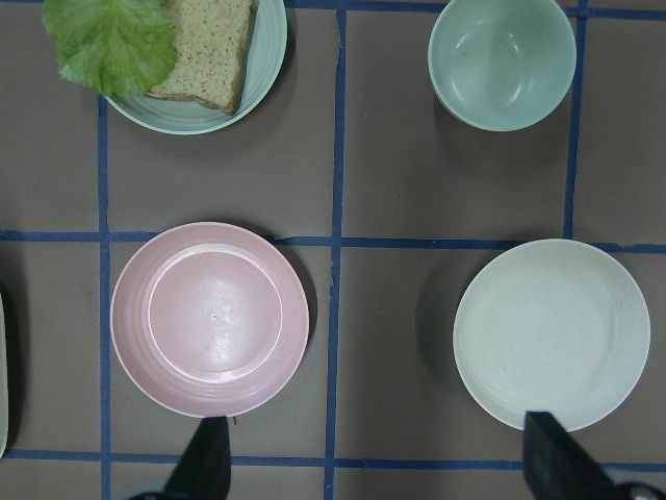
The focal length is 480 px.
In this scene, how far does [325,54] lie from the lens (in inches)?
19.47

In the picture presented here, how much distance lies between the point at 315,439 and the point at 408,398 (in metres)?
0.110

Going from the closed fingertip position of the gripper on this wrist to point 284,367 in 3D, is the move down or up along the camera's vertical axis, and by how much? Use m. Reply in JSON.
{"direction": "down", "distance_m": 0.064}

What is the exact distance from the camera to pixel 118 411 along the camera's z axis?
1.713ft

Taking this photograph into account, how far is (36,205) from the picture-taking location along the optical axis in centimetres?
50.4

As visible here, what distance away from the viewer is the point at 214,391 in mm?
517

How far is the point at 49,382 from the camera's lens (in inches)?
20.42

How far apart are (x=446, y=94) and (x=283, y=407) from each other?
1.205 feet

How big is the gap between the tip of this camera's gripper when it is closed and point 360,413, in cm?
38.1

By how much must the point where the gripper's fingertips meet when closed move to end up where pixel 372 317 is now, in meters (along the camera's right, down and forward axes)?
(0.026, 0.012, 0.355)

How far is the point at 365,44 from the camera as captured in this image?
494mm

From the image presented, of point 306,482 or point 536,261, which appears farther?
point 306,482

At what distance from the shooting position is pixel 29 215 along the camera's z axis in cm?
50.5

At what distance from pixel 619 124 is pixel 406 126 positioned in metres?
0.222

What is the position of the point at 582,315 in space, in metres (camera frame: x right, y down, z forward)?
(0.258, 0.066, 0.506)

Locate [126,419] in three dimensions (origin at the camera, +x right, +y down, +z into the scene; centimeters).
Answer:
(-22.7, 18.1, 52.3)

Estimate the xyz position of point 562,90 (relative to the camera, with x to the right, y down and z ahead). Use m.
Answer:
(0.209, -0.149, 0.445)

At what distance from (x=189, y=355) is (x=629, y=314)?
1.510 feet

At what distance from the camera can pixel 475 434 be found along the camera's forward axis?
1.719ft

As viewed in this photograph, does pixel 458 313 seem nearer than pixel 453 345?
Yes

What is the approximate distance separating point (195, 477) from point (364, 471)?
458 millimetres

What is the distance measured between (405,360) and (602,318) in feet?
0.689

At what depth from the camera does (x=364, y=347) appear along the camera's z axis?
0.518 meters

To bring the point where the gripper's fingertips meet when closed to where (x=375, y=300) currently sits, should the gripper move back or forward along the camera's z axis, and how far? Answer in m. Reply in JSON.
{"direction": "forward", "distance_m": 0.354}
